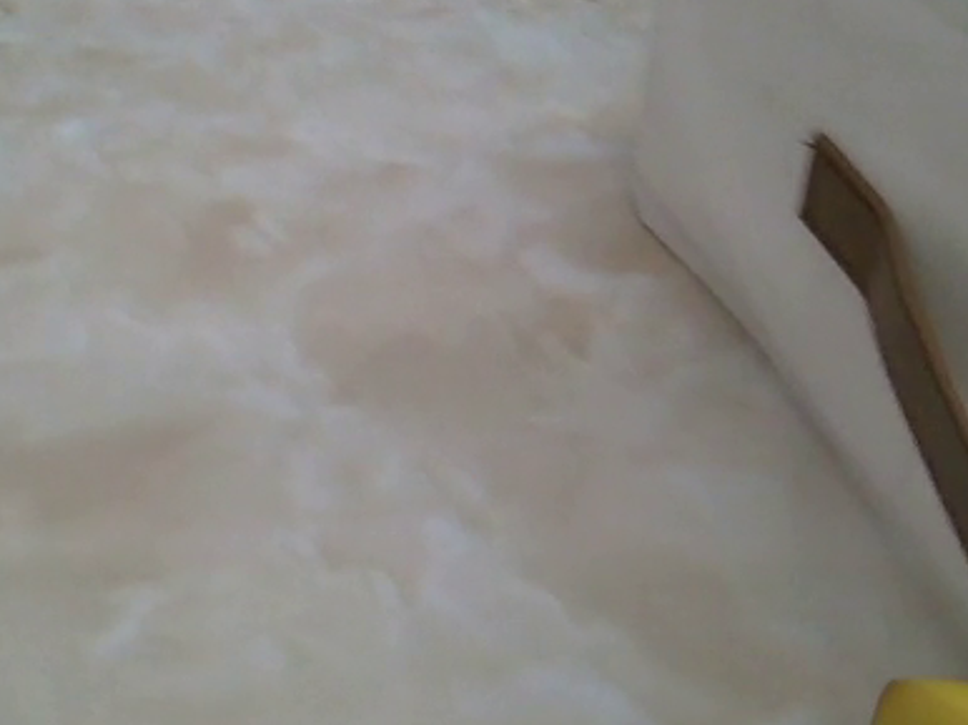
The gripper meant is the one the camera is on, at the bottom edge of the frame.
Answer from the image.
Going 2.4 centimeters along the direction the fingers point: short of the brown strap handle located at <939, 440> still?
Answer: yep
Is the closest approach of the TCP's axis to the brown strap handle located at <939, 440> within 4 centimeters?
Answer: nope
